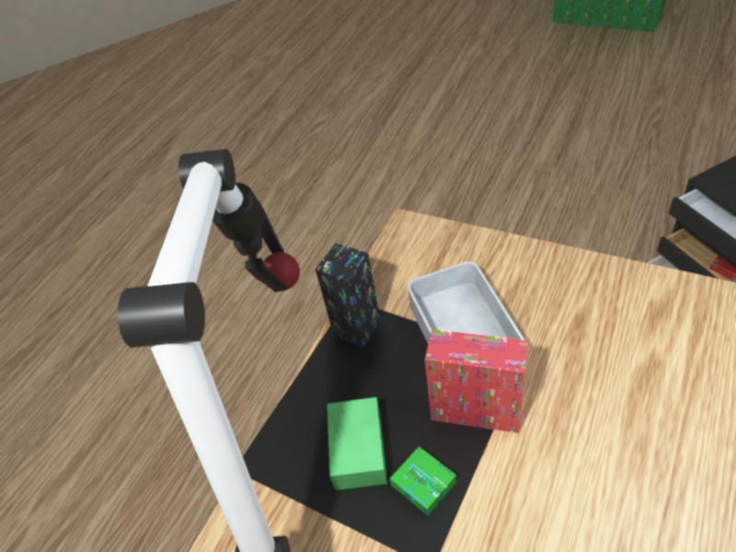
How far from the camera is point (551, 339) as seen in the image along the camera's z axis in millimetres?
1259

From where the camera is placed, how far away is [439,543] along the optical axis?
103.2 centimetres

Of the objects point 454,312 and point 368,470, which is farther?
point 454,312

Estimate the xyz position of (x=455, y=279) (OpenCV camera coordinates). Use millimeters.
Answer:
(182, 7, 1355)

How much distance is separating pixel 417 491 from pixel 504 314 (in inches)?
14.75

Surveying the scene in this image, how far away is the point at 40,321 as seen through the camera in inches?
99.23

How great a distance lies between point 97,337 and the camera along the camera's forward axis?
2.431 metres

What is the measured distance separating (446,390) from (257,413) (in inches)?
46.42

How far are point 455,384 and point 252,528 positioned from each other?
16.39 inches

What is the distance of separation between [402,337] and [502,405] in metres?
0.287

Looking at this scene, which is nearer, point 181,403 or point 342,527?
point 181,403

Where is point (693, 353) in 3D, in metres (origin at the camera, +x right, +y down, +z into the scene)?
(0.595, 0.142, 1.199)

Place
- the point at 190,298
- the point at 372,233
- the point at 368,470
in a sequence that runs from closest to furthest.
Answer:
the point at 190,298 → the point at 368,470 → the point at 372,233

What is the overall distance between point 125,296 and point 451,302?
2.776 feet

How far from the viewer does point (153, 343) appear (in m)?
0.600

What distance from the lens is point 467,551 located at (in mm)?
1019

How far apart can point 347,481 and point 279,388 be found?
1123 mm

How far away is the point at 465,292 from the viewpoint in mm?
1357

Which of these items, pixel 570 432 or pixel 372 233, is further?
pixel 372 233

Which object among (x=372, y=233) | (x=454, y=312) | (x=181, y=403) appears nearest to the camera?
(x=181, y=403)

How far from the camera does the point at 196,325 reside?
2.001 feet

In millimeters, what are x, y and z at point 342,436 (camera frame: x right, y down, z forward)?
(-43, 273, 1114)

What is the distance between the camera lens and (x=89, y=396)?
225.8 centimetres
